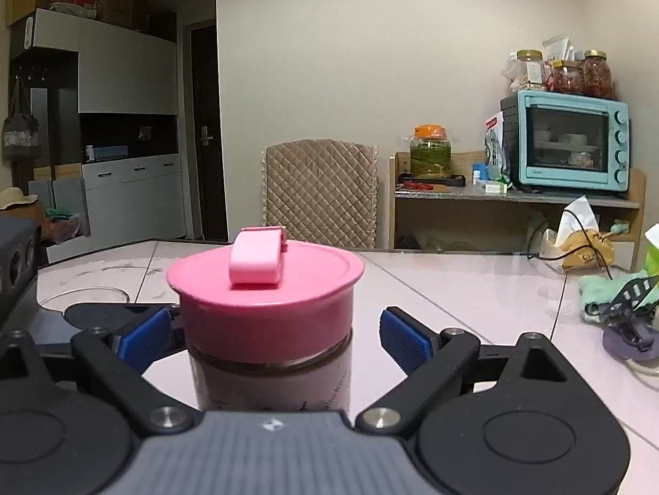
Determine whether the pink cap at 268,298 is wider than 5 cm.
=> Yes
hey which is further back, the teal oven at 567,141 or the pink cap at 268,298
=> teal oven
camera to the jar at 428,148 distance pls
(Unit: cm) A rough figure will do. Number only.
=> 112
